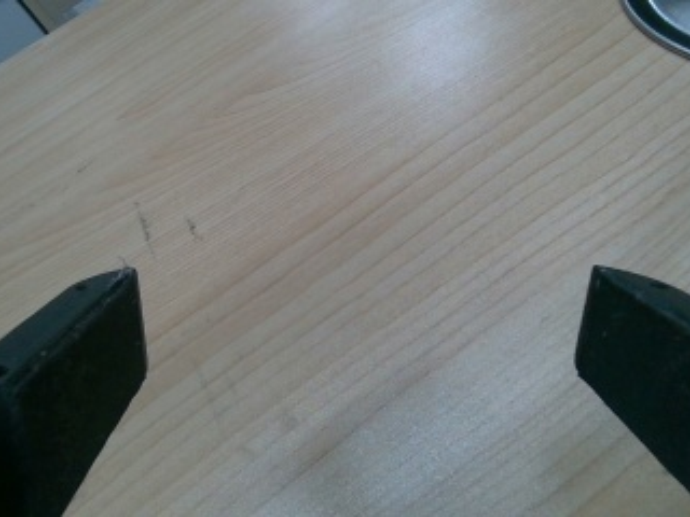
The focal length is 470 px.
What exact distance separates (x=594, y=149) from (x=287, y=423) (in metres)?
0.14

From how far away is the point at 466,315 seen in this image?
0.15 m

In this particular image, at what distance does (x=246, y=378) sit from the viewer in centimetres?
15.9

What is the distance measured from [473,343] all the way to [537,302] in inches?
0.95

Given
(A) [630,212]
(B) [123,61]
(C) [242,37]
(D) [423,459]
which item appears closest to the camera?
(D) [423,459]

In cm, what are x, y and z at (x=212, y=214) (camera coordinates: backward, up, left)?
(-20.5, 2.0, 6.0)

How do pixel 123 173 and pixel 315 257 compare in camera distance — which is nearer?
pixel 315 257

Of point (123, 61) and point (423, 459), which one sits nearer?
point (423, 459)

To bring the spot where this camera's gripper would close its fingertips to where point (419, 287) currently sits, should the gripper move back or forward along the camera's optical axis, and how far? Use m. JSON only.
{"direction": "forward", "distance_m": 0.049}

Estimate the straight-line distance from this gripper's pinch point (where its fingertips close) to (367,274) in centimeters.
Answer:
5.7

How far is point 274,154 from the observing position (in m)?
0.22

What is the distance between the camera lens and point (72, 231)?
0.22m

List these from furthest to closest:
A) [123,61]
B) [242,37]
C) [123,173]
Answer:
[123,61] > [242,37] > [123,173]

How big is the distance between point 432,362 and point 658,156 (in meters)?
0.11

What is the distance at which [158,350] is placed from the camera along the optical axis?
17.3 cm

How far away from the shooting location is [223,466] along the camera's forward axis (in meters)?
0.14

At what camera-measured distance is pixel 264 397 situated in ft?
0.50

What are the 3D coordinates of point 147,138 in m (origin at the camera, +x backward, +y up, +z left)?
(-0.249, 0.066, 0.109)

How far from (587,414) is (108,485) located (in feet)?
0.49

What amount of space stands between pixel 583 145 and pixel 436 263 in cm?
7.1

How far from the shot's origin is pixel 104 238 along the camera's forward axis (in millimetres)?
214

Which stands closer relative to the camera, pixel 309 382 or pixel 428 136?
pixel 309 382

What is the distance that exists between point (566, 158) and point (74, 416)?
0.17m

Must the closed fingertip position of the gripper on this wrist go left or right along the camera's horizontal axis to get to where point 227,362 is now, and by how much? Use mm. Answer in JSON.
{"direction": "left", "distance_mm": 43}

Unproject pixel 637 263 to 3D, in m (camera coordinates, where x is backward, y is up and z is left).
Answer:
(-0.150, -0.002, -0.089)

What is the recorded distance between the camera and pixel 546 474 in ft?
0.41

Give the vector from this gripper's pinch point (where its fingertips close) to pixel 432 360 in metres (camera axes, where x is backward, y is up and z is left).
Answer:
(-0.035, -0.025, -0.026)
